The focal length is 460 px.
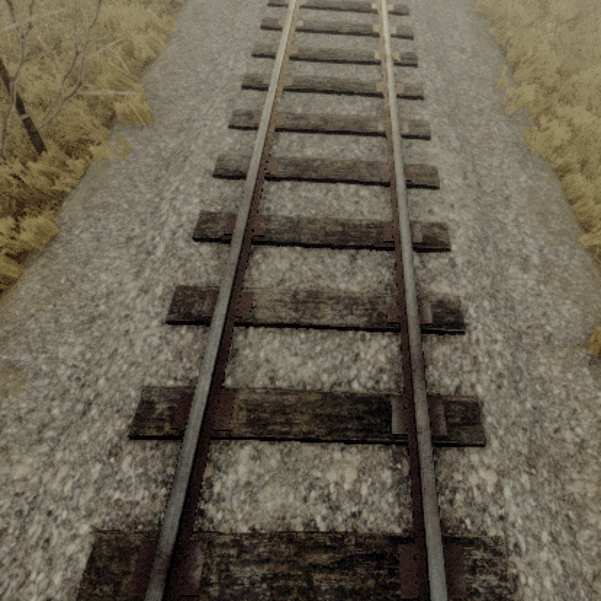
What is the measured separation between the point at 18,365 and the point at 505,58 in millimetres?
8603

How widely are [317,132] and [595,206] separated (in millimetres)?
3551

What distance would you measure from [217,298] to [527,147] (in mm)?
4615

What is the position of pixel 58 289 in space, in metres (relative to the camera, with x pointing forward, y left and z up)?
(4.52, 2.15, 0.09)

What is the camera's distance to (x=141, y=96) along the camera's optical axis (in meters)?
6.18

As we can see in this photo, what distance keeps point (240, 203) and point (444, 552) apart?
11.3 feet

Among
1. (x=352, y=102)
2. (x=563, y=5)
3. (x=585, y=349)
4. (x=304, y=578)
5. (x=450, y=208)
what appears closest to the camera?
(x=304, y=578)

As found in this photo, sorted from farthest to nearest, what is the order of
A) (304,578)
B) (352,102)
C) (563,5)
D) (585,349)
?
(563,5)
(352,102)
(585,349)
(304,578)

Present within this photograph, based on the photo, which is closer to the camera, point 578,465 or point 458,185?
point 578,465

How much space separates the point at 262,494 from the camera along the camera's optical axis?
3.08 m

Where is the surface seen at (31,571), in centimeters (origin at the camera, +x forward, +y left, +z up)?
(294, 157, -161)

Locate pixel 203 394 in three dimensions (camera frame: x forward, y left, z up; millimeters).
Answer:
(3318, 648, -653)

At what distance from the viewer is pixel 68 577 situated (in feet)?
9.38

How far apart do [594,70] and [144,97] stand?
6.72 meters

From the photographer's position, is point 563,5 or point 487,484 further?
point 563,5

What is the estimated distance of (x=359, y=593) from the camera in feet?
8.64

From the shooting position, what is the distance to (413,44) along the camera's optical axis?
7.47 meters

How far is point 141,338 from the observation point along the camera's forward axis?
3.94 meters

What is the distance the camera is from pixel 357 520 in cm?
293

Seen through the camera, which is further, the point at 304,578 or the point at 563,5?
the point at 563,5

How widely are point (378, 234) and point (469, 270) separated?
0.96m

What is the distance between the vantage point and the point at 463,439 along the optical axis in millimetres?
3174

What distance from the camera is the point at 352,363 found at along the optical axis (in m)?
3.69
